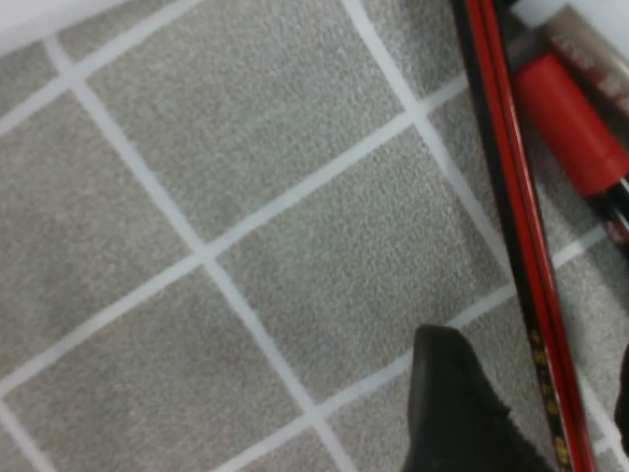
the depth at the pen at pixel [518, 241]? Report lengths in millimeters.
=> around 117 millimetres
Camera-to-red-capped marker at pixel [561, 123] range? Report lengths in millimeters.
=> around 108 millimetres
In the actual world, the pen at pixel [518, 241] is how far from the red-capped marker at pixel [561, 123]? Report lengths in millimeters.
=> around 22 millimetres
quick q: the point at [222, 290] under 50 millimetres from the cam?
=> no
